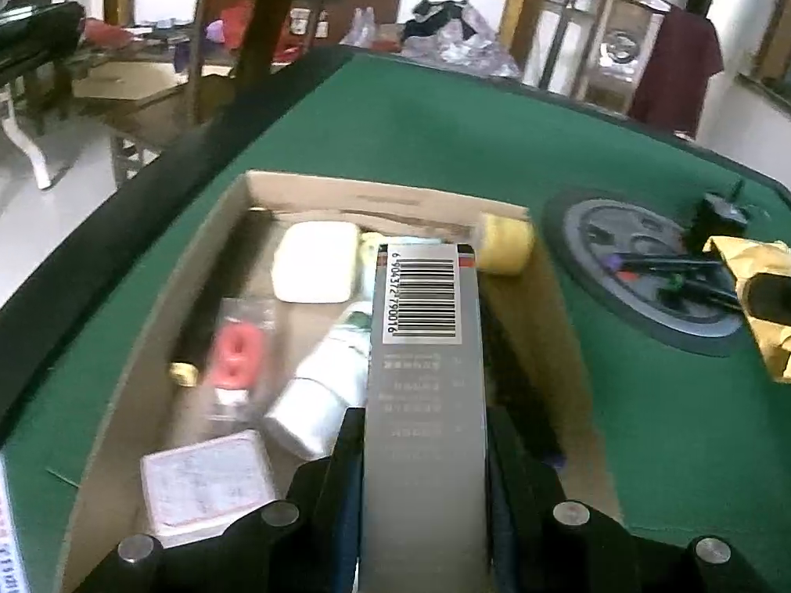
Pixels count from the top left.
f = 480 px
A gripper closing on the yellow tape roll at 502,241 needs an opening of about 3.8 cm.
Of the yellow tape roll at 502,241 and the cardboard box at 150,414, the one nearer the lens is the cardboard box.
